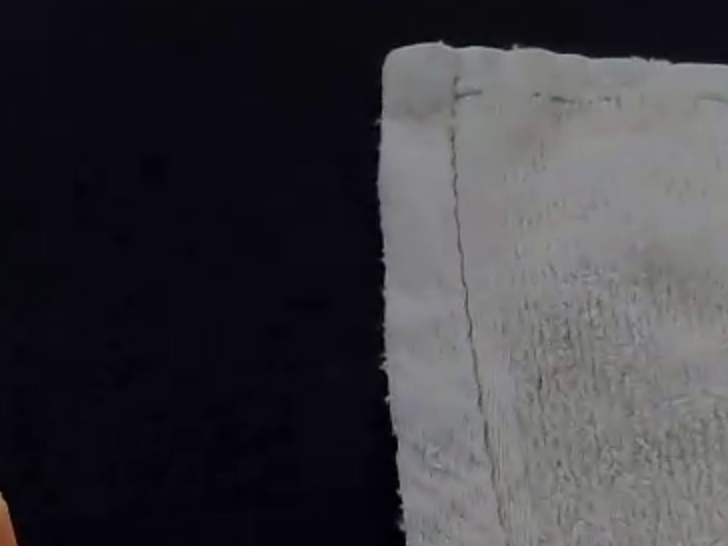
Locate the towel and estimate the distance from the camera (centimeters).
[655, 449], 16 centimeters
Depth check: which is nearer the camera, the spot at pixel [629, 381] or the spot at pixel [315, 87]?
the spot at pixel [629, 381]
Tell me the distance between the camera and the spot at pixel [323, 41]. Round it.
22 centimeters
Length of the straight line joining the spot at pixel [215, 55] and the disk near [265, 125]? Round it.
not found
